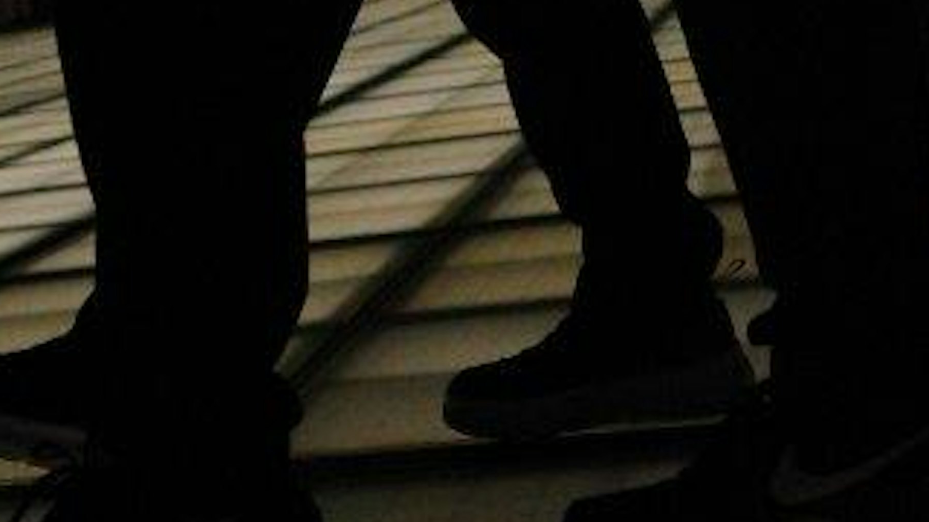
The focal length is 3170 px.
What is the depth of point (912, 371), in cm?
192.3
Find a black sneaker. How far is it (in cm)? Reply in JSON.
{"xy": [815, 496], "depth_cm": 194.7}
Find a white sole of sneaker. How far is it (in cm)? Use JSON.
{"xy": [605, 401], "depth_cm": 234.8}
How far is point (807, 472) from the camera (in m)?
1.95
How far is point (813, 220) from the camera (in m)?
1.91
